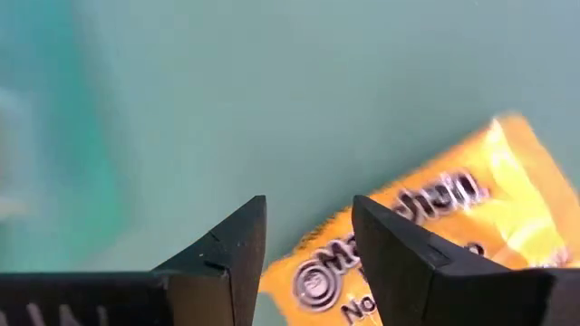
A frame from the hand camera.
The point at (343,193) sits 148 millimetres from the camera.
The point at (535,105) sits 126 millimetres from the camera.
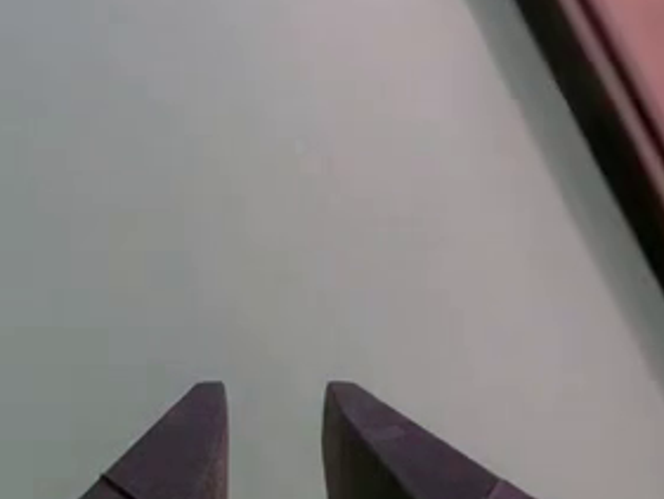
The point at (627,417) sits 249 millimetres from the camera.
The point at (313,483) sits 196 millimetres from the camera.
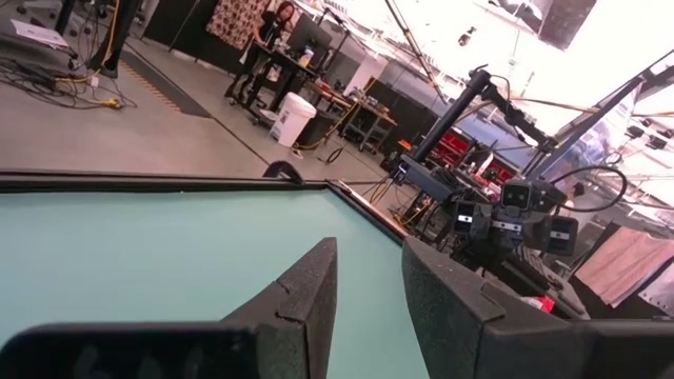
The point at (102,18) sits 3468 millimetres from the camera.
The point at (151,111) sits 3075 millimetres from the camera.
